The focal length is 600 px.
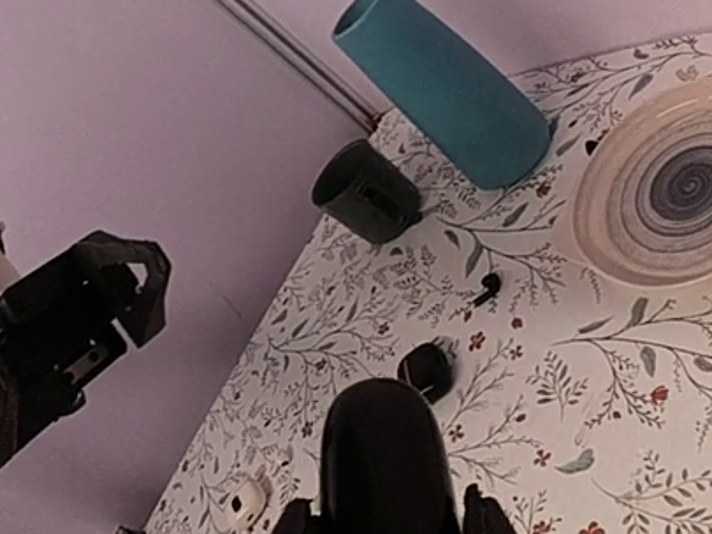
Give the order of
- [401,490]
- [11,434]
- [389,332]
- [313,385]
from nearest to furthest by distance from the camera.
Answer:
[401,490]
[11,434]
[389,332]
[313,385]

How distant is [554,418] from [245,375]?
45.9cm

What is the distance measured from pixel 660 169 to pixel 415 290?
0.26 m

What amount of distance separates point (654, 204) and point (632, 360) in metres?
0.12

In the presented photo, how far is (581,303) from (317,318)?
345 mm

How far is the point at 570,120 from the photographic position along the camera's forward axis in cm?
53.4

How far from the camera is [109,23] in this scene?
72.7cm

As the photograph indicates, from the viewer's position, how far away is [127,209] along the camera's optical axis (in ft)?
2.51

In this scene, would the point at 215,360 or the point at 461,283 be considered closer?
the point at 461,283

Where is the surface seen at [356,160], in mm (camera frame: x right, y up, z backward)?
(0, 117, -656)

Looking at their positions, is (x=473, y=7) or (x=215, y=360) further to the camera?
(x=215, y=360)

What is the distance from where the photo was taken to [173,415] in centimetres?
81.2

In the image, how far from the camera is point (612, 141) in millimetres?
445

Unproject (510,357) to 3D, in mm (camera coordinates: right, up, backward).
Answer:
(116, -69, -439)

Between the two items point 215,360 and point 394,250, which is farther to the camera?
point 215,360

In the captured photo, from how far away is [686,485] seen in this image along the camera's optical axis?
28.1 centimetres

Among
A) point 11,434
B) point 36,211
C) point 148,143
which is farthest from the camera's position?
point 148,143

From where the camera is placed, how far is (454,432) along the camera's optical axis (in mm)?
439

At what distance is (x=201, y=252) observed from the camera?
82.3cm

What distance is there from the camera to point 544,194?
0.51 metres

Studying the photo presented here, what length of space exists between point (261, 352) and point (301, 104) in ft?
1.25

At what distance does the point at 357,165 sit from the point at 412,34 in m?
0.21

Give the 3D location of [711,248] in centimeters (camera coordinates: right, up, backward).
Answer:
(22.5, 0.8, -33.6)
